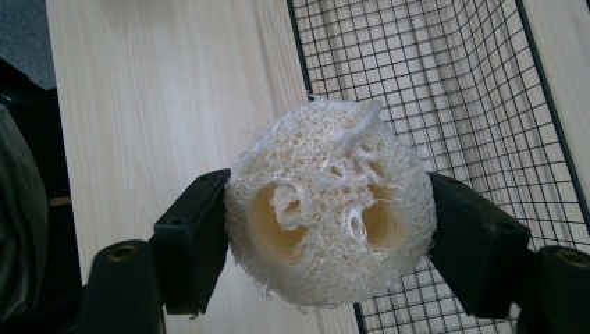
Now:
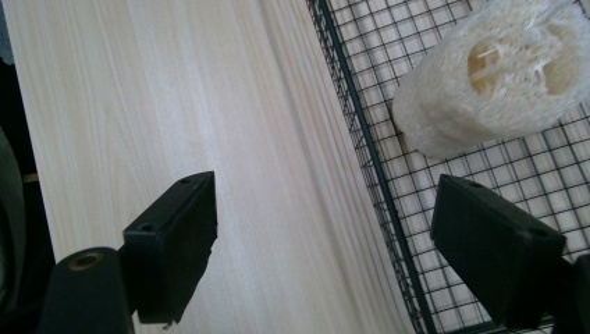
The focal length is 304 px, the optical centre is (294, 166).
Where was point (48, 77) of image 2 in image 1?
[88, 133]
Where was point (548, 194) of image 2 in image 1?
hidden
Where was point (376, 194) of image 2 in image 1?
hidden
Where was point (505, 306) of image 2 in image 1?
on the gripper
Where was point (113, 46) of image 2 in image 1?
[145, 114]
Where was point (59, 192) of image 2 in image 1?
[90, 232]
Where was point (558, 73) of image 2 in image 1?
hidden
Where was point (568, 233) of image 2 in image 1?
hidden
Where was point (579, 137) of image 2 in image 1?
hidden
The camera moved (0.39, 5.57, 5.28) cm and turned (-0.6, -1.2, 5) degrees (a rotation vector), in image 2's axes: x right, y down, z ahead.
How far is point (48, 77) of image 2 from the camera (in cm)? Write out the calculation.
Same point in image 1: (88, 133)
Lens distortion: small
Without the rotation = (88, 133) rotated by (0.6, 1.2, -5) degrees = (95, 148)
Shift in y = 148 − 77 = 71 px
Pixels from centre = 148 − 166 = -18 px
Depth = (focal length × move down − pixels from centre × move ahead) ÷ shift = (304 × 5.57 − (-18) × 5.28) ÷ 71 = (1693.28 − (-95.04)) ÷ 71 = 1788.32 ÷ 71 = 25.2 cm
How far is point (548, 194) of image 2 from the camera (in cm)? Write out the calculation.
Same point in image 1: hidden, so can't triangulate
Estimated depth ≈ 19.6 cm
